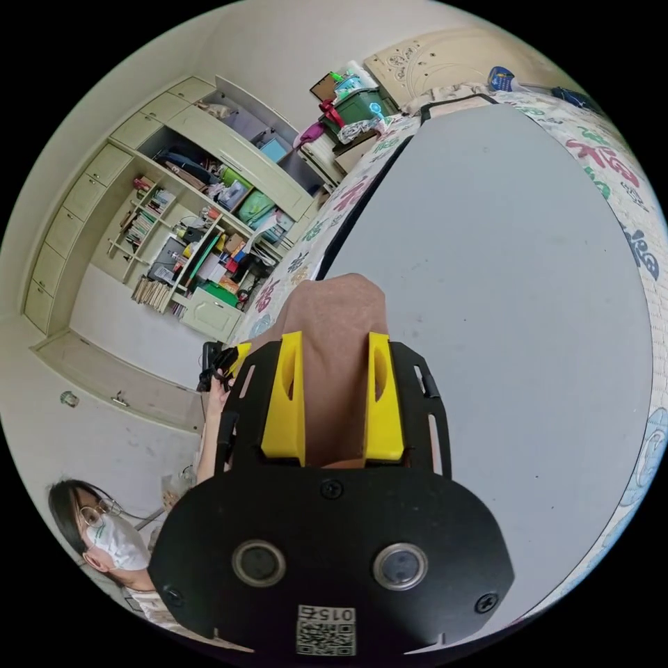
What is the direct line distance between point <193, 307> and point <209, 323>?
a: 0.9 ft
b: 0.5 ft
a

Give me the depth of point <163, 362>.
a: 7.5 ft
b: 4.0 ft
a

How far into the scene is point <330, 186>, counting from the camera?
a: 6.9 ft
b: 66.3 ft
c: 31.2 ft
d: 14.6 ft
a

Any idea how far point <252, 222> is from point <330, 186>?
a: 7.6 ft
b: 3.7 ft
b

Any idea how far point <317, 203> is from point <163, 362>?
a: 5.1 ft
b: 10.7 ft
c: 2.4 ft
b

